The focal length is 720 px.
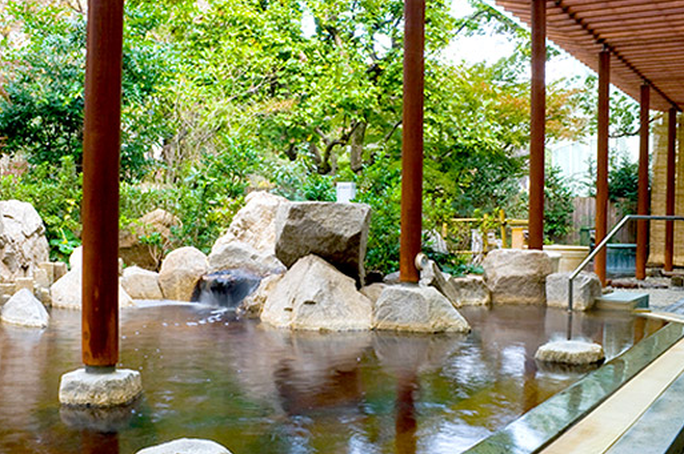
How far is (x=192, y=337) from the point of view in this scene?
6.44 meters

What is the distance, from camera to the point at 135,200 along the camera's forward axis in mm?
11688

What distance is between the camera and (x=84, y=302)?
12.6ft

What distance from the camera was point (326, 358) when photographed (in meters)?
5.44

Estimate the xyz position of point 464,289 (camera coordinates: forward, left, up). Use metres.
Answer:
(8.79, -1.48, -0.75)

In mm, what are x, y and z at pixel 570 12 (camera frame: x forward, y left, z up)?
(9004, -2820, 2658)

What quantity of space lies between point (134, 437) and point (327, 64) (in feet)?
42.0

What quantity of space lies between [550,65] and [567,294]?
50.8 ft

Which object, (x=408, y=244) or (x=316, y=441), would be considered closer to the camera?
(x=316, y=441)

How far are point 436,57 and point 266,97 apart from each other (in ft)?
13.5

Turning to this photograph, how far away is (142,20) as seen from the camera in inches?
561

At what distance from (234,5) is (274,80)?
1816mm

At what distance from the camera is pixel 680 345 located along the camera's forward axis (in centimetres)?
562

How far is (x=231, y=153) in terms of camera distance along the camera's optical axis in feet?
39.3

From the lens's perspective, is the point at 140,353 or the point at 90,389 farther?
the point at 140,353

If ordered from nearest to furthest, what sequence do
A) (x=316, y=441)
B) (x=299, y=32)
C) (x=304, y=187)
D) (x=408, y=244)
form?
(x=316, y=441)
(x=408, y=244)
(x=304, y=187)
(x=299, y=32)

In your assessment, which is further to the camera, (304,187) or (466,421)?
(304,187)

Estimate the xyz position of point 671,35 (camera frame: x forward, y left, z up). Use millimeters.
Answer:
(9756, -4397, 2566)

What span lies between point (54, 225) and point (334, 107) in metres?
6.64

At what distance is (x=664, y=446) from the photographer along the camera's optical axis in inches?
121

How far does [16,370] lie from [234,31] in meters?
12.0

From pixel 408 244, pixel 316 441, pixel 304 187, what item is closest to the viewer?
pixel 316 441

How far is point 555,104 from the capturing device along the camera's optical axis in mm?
18503
